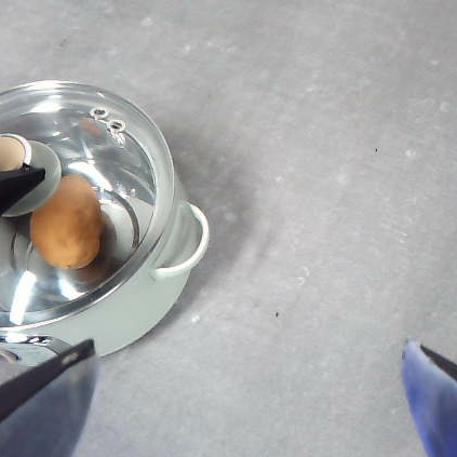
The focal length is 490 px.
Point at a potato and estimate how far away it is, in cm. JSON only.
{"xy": [66, 224], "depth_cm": 44.6}
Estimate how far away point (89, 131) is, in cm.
47.9
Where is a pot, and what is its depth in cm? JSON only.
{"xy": [130, 308], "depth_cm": 42.4}
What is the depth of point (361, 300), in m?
0.510
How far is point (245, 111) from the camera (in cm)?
61.6
